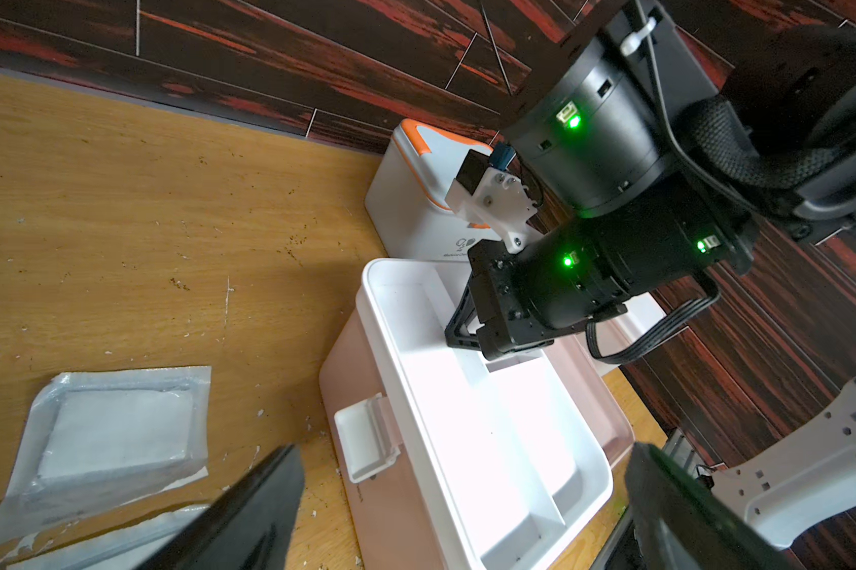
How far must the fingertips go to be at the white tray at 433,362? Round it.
18cm.
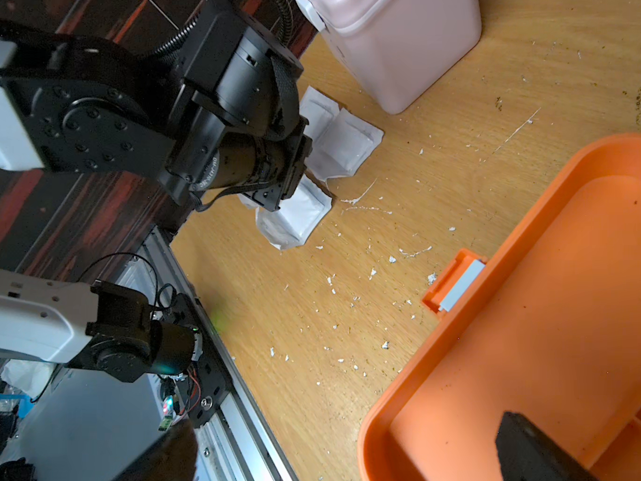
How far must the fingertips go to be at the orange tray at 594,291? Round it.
15cm.
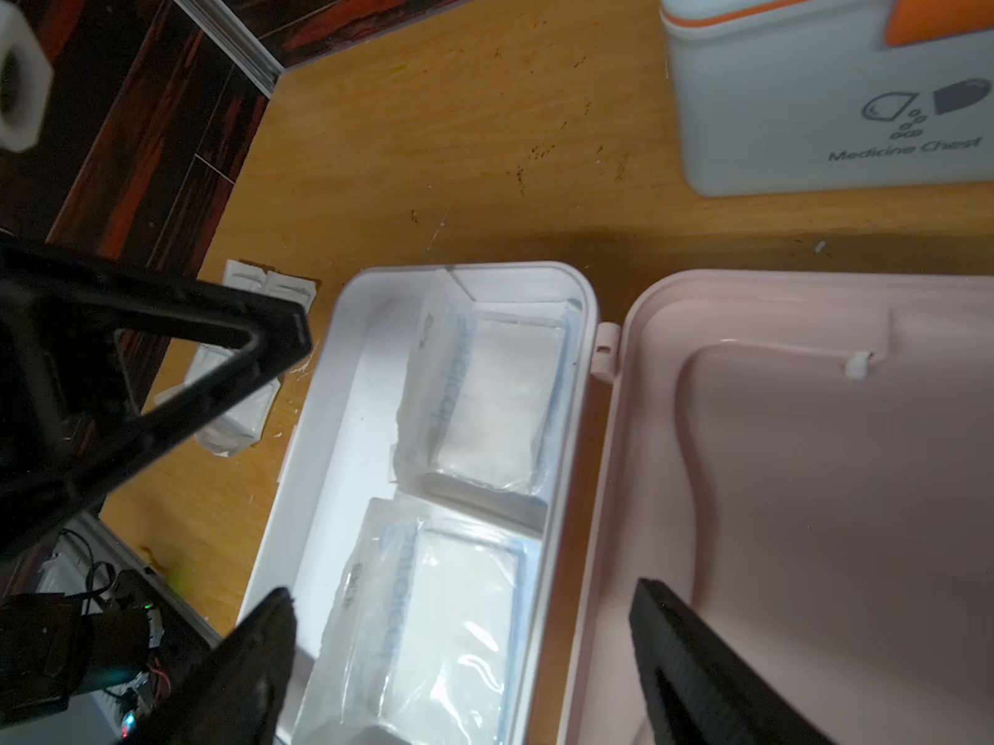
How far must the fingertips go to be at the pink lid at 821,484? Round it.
14cm.
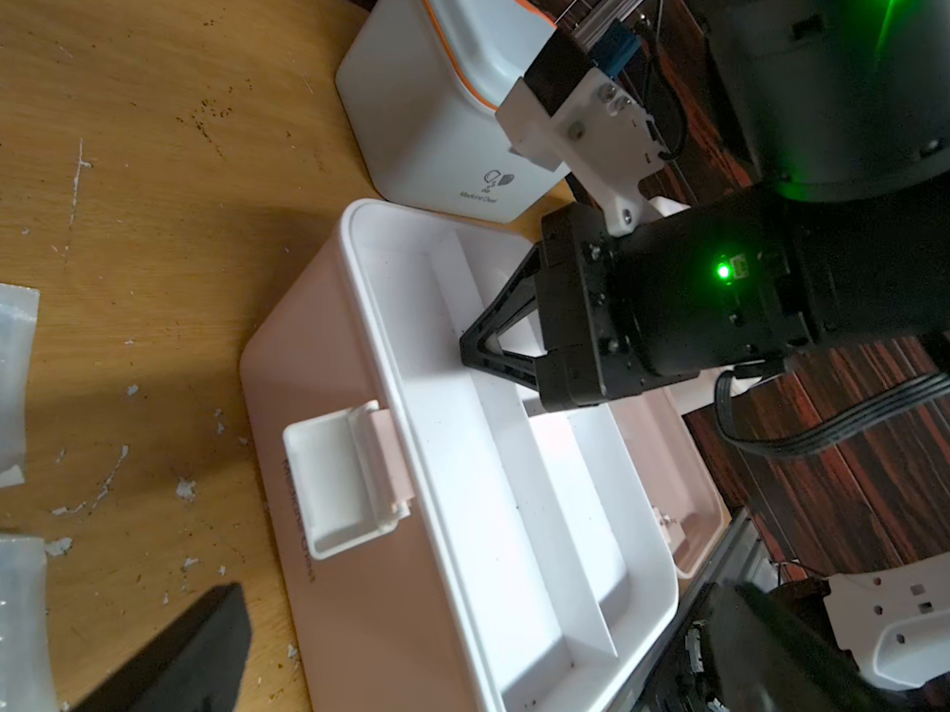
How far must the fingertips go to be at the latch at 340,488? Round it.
9cm.
